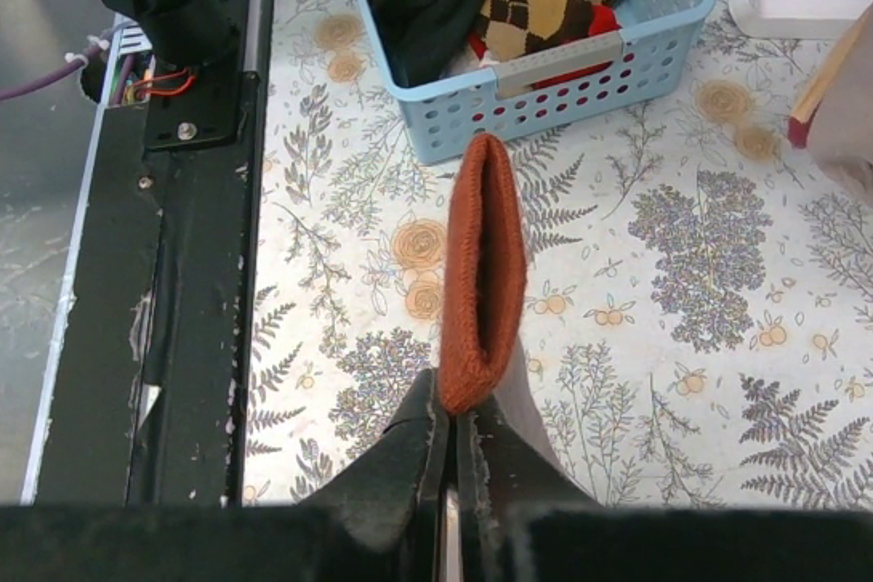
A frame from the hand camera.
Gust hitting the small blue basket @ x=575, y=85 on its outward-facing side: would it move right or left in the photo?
Left

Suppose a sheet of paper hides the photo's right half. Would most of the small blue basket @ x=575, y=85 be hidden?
Yes

